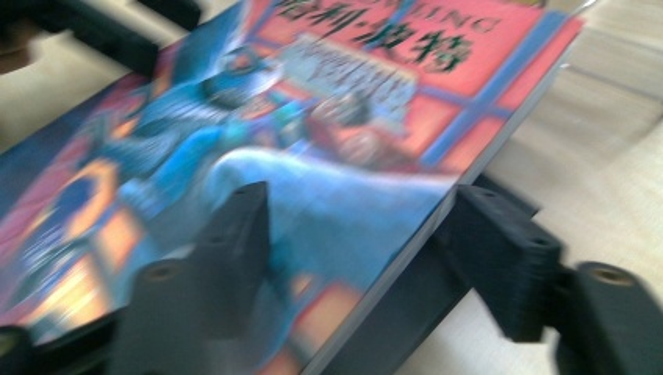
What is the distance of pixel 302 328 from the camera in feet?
0.302

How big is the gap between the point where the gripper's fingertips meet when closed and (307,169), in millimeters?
22

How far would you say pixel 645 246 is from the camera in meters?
0.144

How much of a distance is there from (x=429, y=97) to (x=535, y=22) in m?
0.055

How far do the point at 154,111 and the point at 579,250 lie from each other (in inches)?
7.75

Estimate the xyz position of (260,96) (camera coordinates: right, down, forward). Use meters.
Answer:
(-0.030, -0.039, 0.145)

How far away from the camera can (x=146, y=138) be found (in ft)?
0.464

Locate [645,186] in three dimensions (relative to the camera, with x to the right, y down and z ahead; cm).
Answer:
(14.7, 0.0, 15.8)

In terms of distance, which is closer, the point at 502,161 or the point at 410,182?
the point at 410,182

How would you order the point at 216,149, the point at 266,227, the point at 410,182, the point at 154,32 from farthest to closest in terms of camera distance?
1. the point at 154,32
2. the point at 216,149
3. the point at 410,182
4. the point at 266,227

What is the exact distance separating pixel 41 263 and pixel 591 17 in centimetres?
32.6

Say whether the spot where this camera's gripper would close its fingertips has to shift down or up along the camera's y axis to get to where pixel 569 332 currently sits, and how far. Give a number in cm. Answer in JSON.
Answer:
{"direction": "down", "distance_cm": 2.0}

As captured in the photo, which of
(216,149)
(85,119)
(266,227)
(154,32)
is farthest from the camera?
(154,32)

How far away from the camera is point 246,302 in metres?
0.071

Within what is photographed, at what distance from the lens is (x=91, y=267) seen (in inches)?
4.45

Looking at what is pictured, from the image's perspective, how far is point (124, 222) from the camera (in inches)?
4.72

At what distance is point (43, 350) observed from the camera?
5.5 centimetres

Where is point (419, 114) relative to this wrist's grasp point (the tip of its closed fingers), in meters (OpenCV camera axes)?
(0.023, -0.033, 0.011)

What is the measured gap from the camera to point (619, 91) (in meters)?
0.189

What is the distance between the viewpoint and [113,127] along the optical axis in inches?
5.85

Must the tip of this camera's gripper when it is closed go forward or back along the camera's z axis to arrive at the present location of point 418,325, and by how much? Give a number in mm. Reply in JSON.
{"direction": "forward", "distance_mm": 22}

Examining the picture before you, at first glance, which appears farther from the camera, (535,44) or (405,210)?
(535,44)

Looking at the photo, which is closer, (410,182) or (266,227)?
(266,227)

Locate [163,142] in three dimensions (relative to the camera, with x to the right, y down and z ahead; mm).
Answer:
(-68, -18, 138)

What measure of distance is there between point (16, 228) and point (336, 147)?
0.407ft

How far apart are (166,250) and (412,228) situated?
0.229 feet

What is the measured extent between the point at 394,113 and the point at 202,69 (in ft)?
0.322
